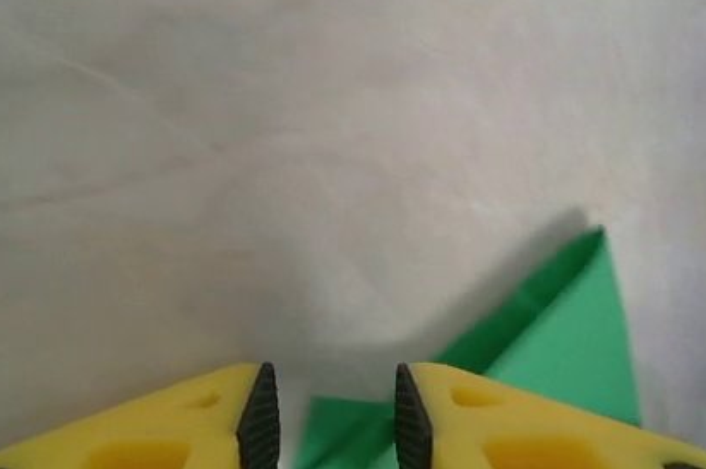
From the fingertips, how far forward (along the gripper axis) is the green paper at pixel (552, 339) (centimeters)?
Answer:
3.2
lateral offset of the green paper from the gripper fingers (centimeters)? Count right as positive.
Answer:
4.3
